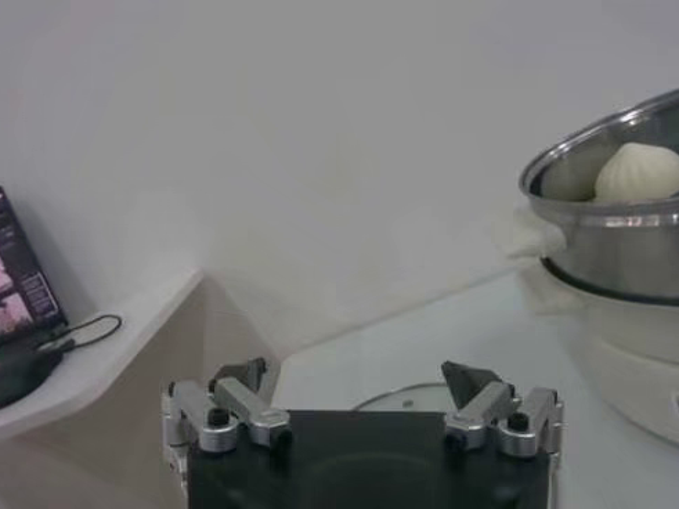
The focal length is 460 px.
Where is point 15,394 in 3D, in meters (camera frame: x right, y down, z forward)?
(-0.365, 0.158, 0.507)

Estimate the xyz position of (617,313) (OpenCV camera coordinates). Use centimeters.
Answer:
(20.8, 4.4, 33.8)

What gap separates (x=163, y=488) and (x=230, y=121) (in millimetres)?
750

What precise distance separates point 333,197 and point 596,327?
43.7 cm

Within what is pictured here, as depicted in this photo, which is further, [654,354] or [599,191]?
[599,191]

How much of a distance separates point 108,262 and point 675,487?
80.2cm

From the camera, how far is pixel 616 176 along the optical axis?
1.467 ft

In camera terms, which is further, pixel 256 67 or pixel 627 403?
pixel 256 67

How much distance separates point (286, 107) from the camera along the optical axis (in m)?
0.684

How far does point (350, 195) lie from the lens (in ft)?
2.357

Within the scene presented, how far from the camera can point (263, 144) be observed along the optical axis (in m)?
0.703

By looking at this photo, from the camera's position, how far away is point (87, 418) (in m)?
0.881

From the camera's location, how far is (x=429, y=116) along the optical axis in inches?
26.58

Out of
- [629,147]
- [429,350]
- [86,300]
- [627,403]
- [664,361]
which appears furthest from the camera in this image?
[86,300]

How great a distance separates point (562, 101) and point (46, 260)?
2.861 feet

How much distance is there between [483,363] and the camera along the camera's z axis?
0.569 metres

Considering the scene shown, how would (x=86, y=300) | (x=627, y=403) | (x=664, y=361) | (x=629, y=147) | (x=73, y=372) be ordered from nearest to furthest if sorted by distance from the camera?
(x=664, y=361)
(x=627, y=403)
(x=629, y=147)
(x=73, y=372)
(x=86, y=300)

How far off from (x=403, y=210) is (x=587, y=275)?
0.393 meters

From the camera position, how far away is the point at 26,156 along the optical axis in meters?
0.731

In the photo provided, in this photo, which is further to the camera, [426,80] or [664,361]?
[426,80]

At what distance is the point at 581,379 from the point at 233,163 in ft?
1.827

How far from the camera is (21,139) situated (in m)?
0.724

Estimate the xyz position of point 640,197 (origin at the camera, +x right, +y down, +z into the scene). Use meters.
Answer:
(0.289, -0.055, 0.432)
